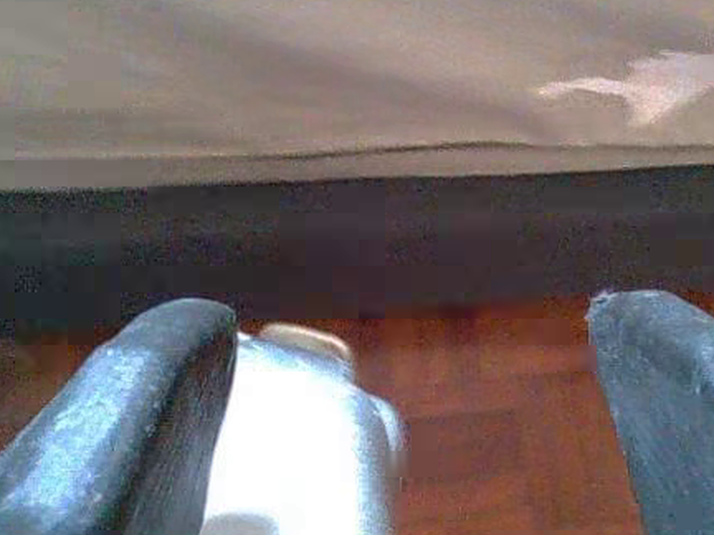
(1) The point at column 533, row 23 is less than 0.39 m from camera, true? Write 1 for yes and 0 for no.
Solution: 1
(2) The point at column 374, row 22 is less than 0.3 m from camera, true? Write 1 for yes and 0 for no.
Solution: 1
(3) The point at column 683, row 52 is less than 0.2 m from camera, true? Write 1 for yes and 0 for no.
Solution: 0
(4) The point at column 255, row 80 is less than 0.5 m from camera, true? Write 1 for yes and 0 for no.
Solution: 1
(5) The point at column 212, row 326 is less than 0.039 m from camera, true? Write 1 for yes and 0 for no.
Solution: 0
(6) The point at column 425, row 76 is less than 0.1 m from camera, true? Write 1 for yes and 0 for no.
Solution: 0
